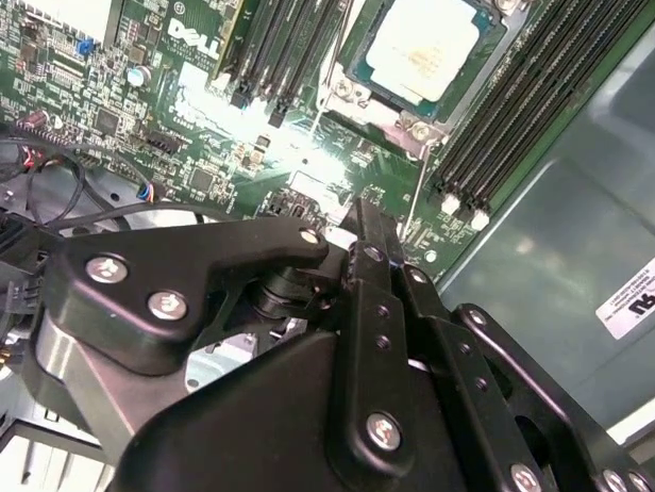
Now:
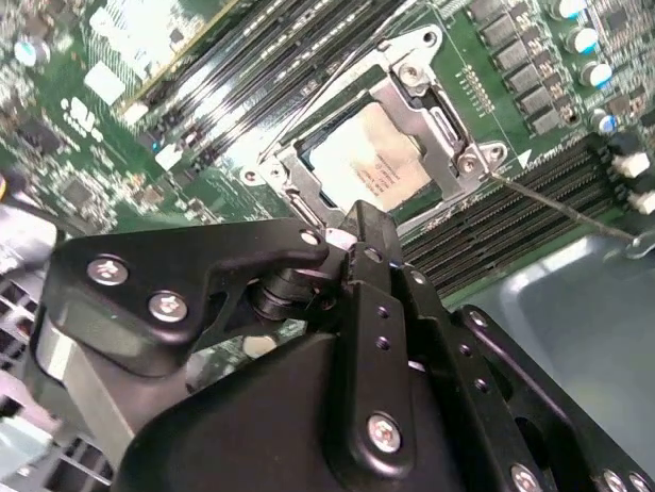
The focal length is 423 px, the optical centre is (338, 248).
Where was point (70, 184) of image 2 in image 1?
[194, 175]
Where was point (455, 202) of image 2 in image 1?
[509, 45]
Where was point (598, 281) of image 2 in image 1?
out of view
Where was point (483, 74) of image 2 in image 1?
out of view
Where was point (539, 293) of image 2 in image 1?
[628, 93]
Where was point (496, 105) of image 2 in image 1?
out of view
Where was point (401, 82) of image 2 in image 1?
out of view
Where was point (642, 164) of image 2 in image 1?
out of view
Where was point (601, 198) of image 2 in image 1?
out of view
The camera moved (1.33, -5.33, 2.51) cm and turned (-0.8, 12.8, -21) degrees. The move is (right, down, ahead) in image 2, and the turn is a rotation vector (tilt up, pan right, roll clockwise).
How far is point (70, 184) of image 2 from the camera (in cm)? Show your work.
Match in image 1: (194, 175)
Lens distortion: small
Corrected for the turn = (194, 175) rotated by (0.8, -12.8, 21) degrees = (122, 91)
Parallax in y = 91 - 184 = -93 px
Pixels from centre = 91 - 248 = -157 px
Depth = (focal length · move down - pixels from centre · move ahead) / parallax = (423 · (-5.33) - (-157) · 2.51) / (-93) = (-2254.59 - (-394.07)) / (-93) = -1860.52 / (-93) = 20.0 cm
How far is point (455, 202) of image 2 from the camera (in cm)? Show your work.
Match in image 1: (509, 45)
Lens distortion: small
Corrected for the turn = (509, 45) rotated by (0.8, -12.8, 21) degrees = (466, 107)
Parallax in y = 107 - 202 = -95 px
Pixels from centre = 107 - 248 = -141 px
Depth = (focal length · move down - pixels from centre · move ahead) / parallax = (423 · (-5.33) - (-141) · 2.51) / (-95) = (-2254.59 - (-353.91)) / (-95) = -1900.68 / (-95) = 20.0 cm
